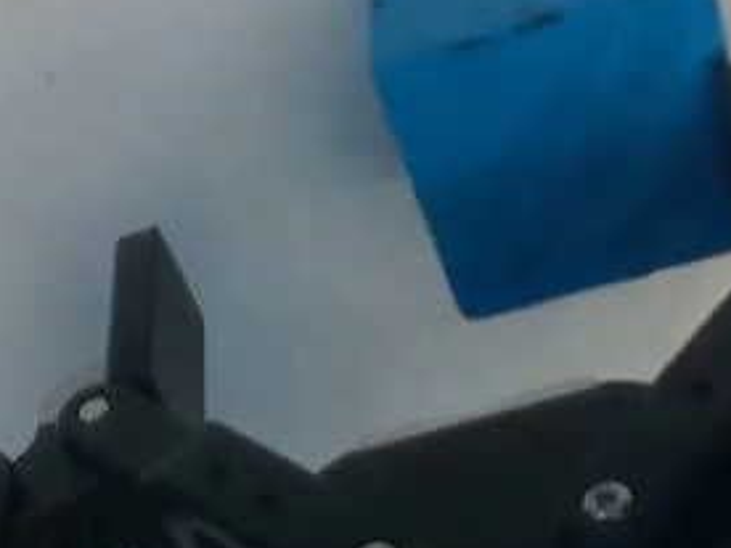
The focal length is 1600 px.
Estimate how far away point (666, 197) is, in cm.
23.3
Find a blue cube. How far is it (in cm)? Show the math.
Position in the image: (549, 70)
Edge pixels: (390, 130), (724, 34)
Size in the image = √((724 − 390)² + (130 − 34)²) = 348 px
Real size ≈ 4.7 cm
Depth = focal length × real size / size in the image = 1600 × 4.7 / 348 = 21.6 cm
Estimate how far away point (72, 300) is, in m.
0.33
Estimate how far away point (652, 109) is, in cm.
22.4
